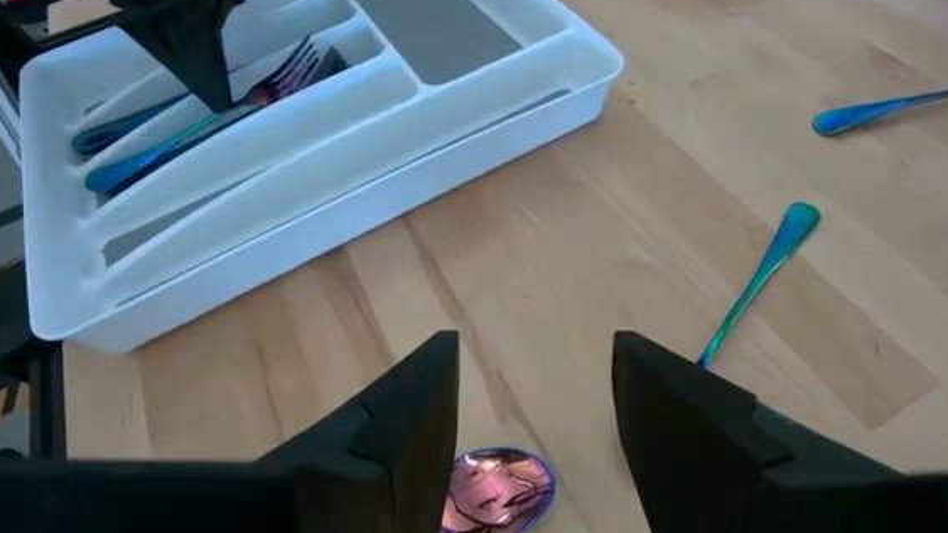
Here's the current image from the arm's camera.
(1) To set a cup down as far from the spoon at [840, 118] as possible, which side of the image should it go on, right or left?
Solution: Left
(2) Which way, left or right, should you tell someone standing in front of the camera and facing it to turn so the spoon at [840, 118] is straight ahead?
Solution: Left
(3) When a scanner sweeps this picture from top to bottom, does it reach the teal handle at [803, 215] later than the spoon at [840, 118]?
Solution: Yes
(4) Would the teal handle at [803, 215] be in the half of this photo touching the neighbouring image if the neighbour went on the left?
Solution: No
